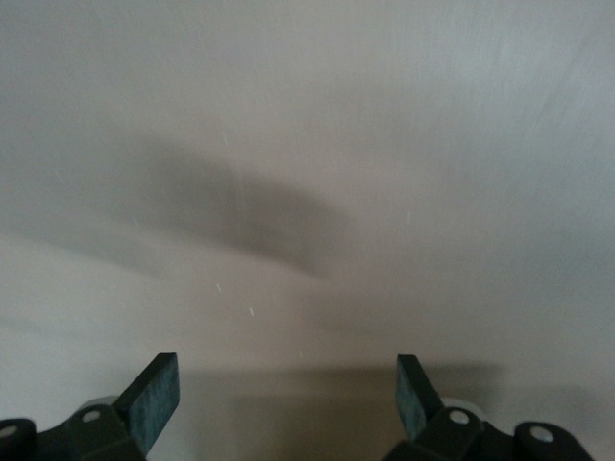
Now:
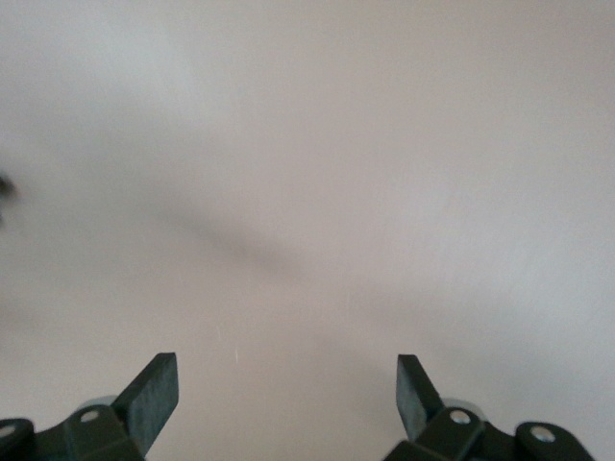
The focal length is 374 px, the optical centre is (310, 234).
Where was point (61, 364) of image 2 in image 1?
[14, 349]
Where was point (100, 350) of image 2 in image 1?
[58, 327]
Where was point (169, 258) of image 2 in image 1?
[104, 191]
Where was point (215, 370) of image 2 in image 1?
[225, 329]
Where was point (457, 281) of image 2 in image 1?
[602, 158]
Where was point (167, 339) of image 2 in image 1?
[145, 302]
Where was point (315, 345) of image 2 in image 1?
[363, 281]
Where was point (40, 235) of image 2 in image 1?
out of view
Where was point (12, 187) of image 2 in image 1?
out of view
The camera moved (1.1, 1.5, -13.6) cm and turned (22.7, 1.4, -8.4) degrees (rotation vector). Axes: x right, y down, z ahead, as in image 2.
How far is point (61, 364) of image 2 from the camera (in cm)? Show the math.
In image 1: (14, 349)
Lens distortion: small
With the camera's turn undone = (14, 349) rotated by (-22.7, -1.4, 8.4) degrees = (-96, 487)
Shift in x = -96 - 61 = -157 px
Pixels from centre = -96 - 310 = -406 px
Depth = (focal length · move right - pixels from centre · move ahead) / shift = (374 · 1.1 - (-406) · (-13.6)) / (-157) = (411.4 - 5521.6) / (-157) = -5110.2 / (-157) = 32.5 cm
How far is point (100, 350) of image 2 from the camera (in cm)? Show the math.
In image 1: (58, 327)
Lens distortion: small
With the camera's turn undone = (58, 327) rotated by (-22.7, -1.4, 8.4) degrees = (-29, 464)
Shift in x = -29 - 100 = -129 px
Pixels from centre = -29 - 310 = -339 px
Depth = (focal length · move right - pixels from centre · move ahead) / shift = (374 · 1.1 - (-339) · (-13.6)) / (-129) = (411.4 - 4610.4) / (-129) = -4199 / (-129) = 32.6 cm
